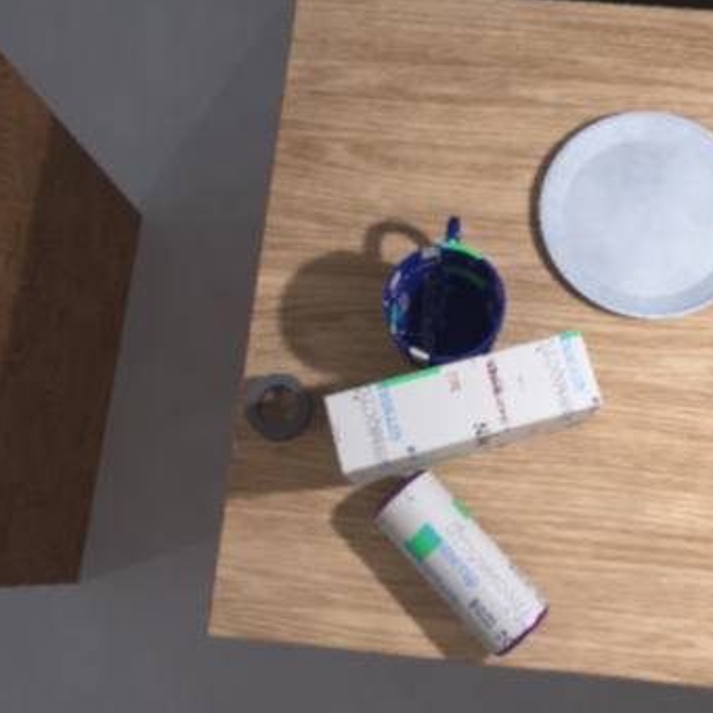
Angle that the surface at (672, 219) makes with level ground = 0°
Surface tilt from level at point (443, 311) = 0°
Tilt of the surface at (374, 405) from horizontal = 0°
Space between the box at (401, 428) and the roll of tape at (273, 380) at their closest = 2 cm
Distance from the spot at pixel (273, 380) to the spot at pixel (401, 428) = 14 cm
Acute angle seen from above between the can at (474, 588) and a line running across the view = 49°
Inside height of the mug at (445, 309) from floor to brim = 9 cm
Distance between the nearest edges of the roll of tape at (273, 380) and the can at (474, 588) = 8 cm
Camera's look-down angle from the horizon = 77°
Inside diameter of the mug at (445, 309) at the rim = 8 cm
